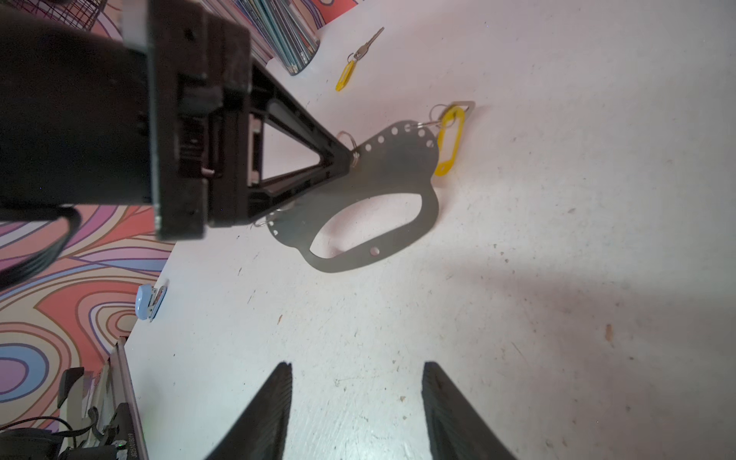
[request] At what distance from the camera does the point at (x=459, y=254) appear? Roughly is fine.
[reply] 18 centimetres.
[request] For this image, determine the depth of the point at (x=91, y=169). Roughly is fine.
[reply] 8 centimetres.
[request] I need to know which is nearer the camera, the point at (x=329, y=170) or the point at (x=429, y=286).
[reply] The point at (x=329, y=170).
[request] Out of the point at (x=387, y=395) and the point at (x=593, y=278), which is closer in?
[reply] The point at (x=593, y=278).
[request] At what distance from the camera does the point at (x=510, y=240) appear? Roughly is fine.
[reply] 16 centimetres.
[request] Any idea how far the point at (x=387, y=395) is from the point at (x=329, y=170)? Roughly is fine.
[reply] 14 centimetres.
